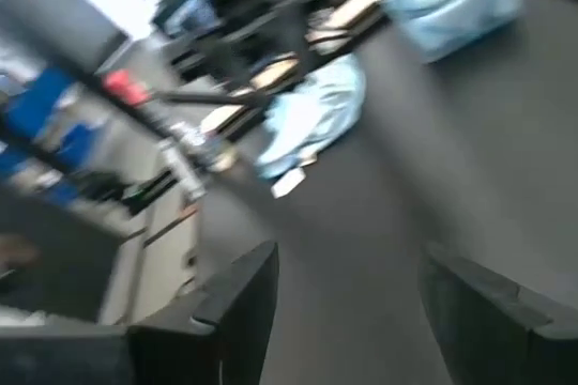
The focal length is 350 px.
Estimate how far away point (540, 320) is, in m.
0.061
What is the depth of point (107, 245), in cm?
280.3
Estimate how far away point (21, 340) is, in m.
0.034
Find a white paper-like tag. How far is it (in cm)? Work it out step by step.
Position in the image: (293, 176)
Endpoints: (274, 196), (301, 169)
Size in pixels = √((301 - 274)² + (196 - 169)²) = 38 px
Real size ≈ 6.9 cm
Distance from the camera = focal length × real size / size in pixels = 350 × 6.9 / 38 = 63.6 cm
